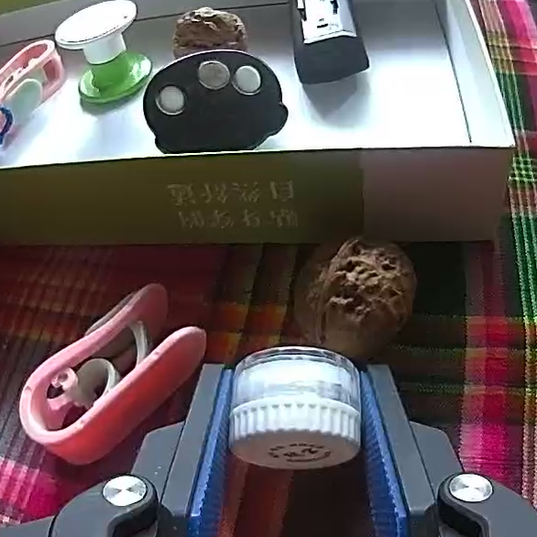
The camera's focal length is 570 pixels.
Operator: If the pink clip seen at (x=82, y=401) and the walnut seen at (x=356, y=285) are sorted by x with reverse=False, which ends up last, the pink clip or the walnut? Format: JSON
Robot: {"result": "the walnut"}
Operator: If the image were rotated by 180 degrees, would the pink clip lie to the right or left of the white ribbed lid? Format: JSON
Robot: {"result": "right"}
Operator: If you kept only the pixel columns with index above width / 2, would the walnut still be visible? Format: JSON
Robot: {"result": "yes"}
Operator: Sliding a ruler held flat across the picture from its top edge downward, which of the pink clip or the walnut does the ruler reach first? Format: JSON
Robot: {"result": "the walnut"}
